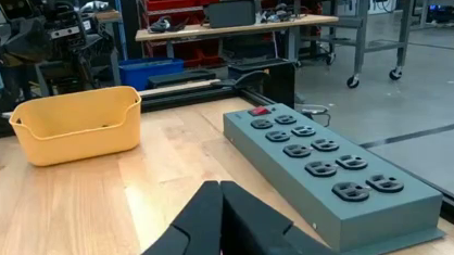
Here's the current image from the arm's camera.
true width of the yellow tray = 17.9cm
